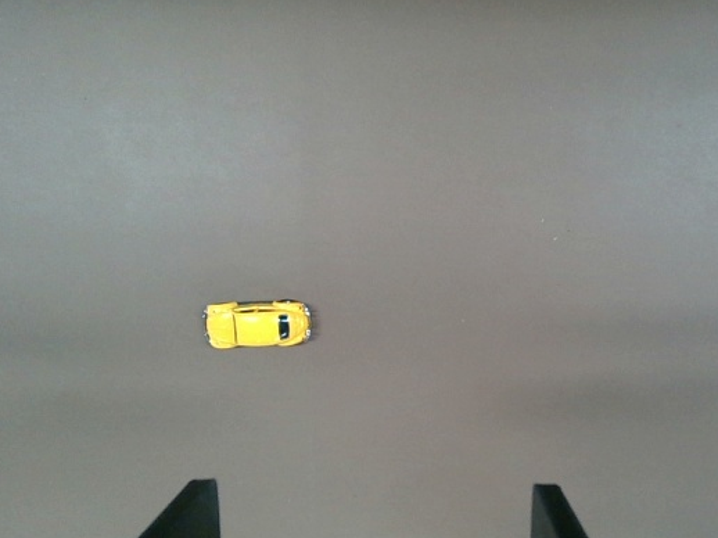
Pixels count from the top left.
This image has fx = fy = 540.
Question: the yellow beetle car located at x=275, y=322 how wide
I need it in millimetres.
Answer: Around 44 millimetres.

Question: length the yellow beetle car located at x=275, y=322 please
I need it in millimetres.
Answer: Around 107 millimetres.

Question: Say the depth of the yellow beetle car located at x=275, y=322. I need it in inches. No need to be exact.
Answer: Around 21 inches.

